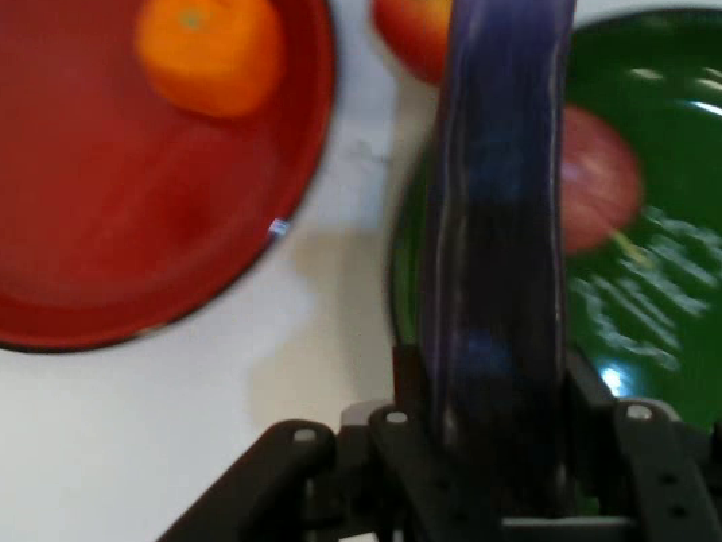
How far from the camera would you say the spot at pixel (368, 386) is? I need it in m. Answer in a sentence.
The distance from the camera to the spot at pixel (368, 386) is 0.377 m.

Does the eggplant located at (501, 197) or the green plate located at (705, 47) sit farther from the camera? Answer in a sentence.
Measured from the camera, the farther of the eggplant located at (501, 197) and the green plate located at (705, 47) is the green plate.

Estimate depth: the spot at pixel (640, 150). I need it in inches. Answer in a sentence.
The distance from the camera to the spot at pixel (640, 150) is 14.7 in.

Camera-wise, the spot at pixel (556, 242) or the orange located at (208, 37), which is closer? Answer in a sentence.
Of the spot at pixel (556, 242) and the orange located at (208, 37), the shallower in depth is the spot at pixel (556, 242).

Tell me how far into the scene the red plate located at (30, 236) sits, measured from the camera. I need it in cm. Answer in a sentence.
The distance from the camera to the red plate located at (30, 236) is 39.8 cm.

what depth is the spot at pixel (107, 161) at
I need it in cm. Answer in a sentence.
The distance between the lens and the spot at pixel (107, 161) is 39.9 cm.

